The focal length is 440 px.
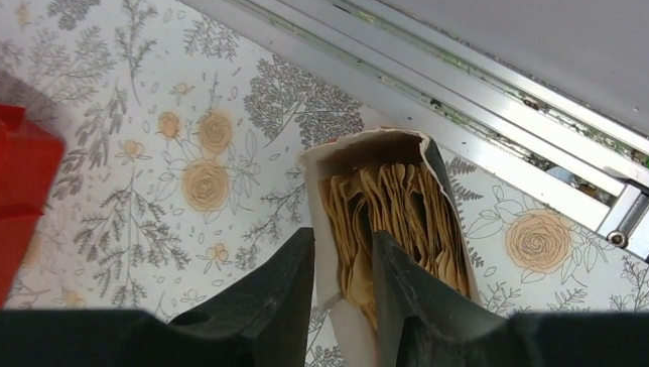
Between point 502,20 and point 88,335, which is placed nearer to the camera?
point 88,335

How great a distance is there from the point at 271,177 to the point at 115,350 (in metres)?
0.288

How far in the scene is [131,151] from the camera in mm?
349

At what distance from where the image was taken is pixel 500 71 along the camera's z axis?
32.0cm

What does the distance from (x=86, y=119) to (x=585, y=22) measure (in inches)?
15.20

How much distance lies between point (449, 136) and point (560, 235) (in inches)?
3.78

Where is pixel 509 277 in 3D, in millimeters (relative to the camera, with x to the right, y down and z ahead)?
(121, 62, 279)

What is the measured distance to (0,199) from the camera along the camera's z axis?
1.059 feet

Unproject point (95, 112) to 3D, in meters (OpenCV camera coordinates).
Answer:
(-0.183, -0.057, 0.356)

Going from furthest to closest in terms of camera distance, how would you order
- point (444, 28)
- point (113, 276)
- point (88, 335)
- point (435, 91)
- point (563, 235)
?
point (113, 276)
point (444, 28)
point (435, 91)
point (563, 235)
point (88, 335)

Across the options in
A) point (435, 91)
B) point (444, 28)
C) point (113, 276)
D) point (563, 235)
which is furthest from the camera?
point (113, 276)

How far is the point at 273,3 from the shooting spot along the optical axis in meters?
0.337

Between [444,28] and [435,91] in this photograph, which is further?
[444,28]

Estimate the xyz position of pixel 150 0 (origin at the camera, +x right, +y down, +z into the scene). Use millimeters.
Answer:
(-133, -141, 340)

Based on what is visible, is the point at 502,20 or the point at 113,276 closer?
the point at 502,20

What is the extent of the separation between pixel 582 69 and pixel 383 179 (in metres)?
0.225

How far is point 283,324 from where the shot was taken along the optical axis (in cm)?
8.2

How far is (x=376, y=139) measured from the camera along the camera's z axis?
172 millimetres

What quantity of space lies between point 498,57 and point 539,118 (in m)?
0.055

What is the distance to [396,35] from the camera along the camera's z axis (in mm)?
344

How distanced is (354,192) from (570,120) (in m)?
0.229

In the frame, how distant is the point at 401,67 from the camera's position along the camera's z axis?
32.0 centimetres

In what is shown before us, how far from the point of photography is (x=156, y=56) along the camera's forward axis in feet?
1.116
